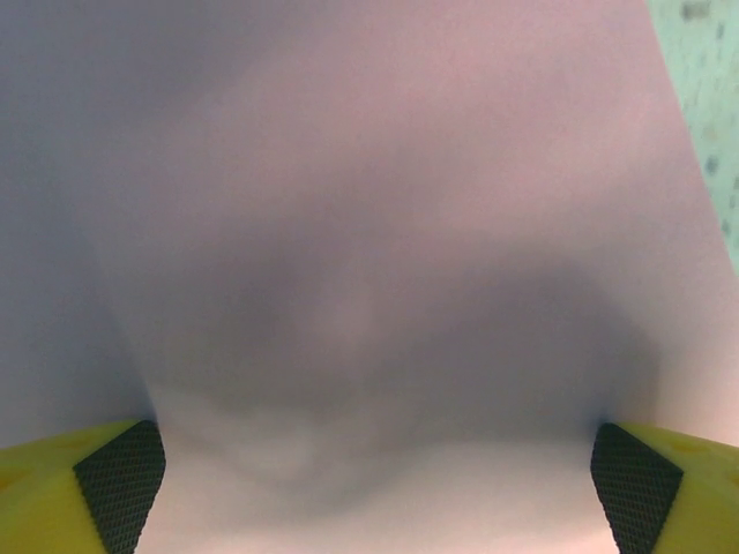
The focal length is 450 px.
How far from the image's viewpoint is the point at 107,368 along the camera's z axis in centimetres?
8.8

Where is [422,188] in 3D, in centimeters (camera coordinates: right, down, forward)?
(0.9, -1.5, 7.7)

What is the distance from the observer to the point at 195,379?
0.088m

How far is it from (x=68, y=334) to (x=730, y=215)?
0.123 meters

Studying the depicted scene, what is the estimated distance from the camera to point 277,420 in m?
0.091

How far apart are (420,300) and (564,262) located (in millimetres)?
27

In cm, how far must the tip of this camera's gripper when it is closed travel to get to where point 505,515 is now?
3.3

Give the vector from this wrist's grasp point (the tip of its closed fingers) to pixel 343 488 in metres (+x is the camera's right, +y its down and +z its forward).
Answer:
(-0.007, 0.011, 0.002)

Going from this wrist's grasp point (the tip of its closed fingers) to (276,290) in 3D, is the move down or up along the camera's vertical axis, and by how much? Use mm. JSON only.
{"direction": "up", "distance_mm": 32}

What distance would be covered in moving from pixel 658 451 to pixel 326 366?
0.192 ft

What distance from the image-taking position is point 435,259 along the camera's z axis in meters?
0.081

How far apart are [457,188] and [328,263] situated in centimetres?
2.6

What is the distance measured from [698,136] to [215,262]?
86 millimetres

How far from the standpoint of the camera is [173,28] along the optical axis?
7.1 centimetres

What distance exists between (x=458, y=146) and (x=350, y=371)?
0.046 metres

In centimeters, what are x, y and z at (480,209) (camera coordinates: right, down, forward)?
(1.9, -1.2, 7.8)

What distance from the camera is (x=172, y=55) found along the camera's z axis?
0.072 m

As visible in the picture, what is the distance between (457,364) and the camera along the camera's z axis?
86 millimetres

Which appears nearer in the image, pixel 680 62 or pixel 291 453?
pixel 680 62

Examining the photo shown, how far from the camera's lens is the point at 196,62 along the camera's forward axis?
2.84 inches

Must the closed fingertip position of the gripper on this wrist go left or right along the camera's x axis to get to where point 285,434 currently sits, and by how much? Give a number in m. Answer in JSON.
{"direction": "left", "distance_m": 0.018}

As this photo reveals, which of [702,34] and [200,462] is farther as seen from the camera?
[200,462]

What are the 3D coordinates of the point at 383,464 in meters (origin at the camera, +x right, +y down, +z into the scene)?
(0.003, 0.039, 0.093)

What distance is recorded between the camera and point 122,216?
3.13 inches

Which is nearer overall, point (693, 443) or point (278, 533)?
point (693, 443)
